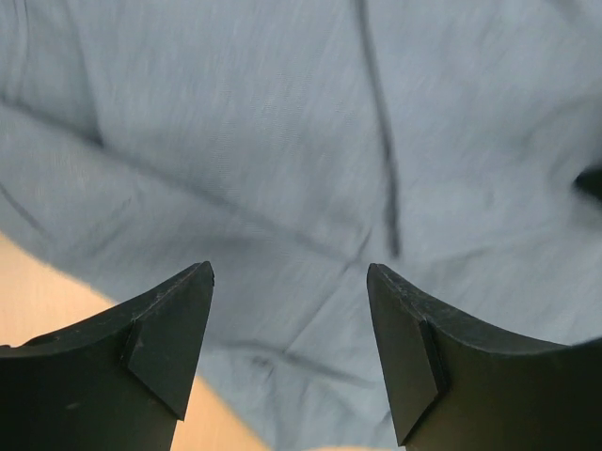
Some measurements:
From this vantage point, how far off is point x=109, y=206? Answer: 202 mm
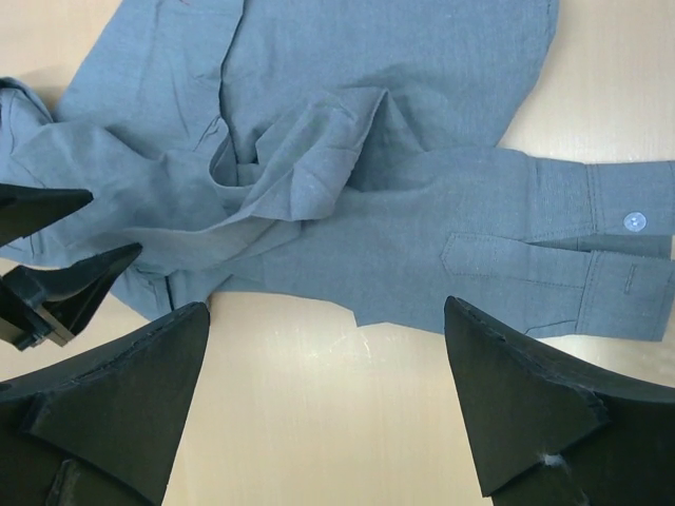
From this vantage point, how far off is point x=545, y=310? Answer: 286 mm
